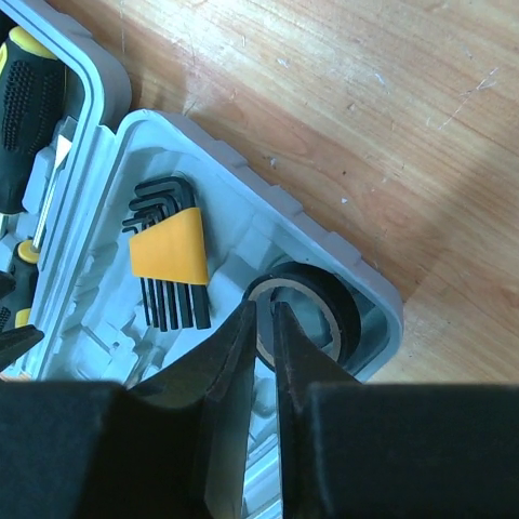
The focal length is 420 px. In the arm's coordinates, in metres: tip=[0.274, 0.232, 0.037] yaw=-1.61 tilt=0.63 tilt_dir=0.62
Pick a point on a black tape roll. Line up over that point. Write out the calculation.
Black tape roll: pixel (308, 280)
Going straight down, the gripper lands at: (268, 307)
Error right in the image ≈ 0.016 m
Error up in the image ≈ 0.016 m
Image right, in the arm's axes = (cos(yaw), sin(yaw)) = (cos(-1.61), sin(-1.61)) = (-0.039, -0.999)
Image up, in the arm's axes = (-sin(yaw), cos(yaw)) = (0.999, -0.039)
Move = error right × image right + error up × image up = 0.016 × (-0.039, -0.999) + 0.016 × (0.999, -0.039) = (0.015, -0.017) m
Goal = tip + move = (0.274, 0.232) + (0.015, -0.017) = (0.289, 0.215) m
Length of the move = √(0.015² + (-0.017)²) = 0.023 m
Lined up already (within 0.02 m)? 0.023 ≥ 0.02, so no
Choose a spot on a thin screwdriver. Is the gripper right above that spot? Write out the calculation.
Thin screwdriver: pixel (27, 80)
Going straight down, the gripper lands at: (268, 307)
Error right in the image ≈ -0.095 m
Error up in the image ≈ 0.076 m
Image right, in the arm's axes = (cos(yaw), sin(yaw)) = (cos(-1.61), sin(-1.61)) = (-0.039, -0.999)
Image up, in the arm's axes = (-sin(yaw), cos(yaw)) = (0.999, -0.039)
Move = error right × image right + error up × image up = -0.095 × (-0.039, -0.999) + 0.076 × (0.999, -0.039) = (0.080, 0.092) m
Goal = tip + move = (0.274, 0.232) + (0.080, 0.092) = (0.354, 0.324) m
Length of the move = √(0.080² + 0.092²) = 0.122 m
Lined up (within 0.02 m)? 0.122 ≥ 0.02, so no
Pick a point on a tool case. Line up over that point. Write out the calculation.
Tool case: pixel (87, 310)
Going straight down, the gripper lands at: (268, 307)
Error right in the image ≈ -0.111 m
Error up in the image ≈ -0.033 m
Image right, in the arm's axes = (cos(yaw), sin(yaw)) = (cos(-1.61), sin(-1.61)) = (-0.039, -0.999)
Image up, in the arm's axes = (-sin(yaw), cos(yaw)) = (0.999, -0.039)
Move = error right × image right + error up × image up = -0.111 × (-0.039, -0.999) + (-0.033) × (0.999, -0.039) = (-0.029, 0.112) m
Goal = tip + move = (0.274, 0.232) + (-0.029, 0.112) = (0.245, 0.344) m
Length of the move = √((-0.029)² + 0.112²) = 0.116 m
Lined up already (within 0.02 m)? 0.116 ≥ 0.02, so no
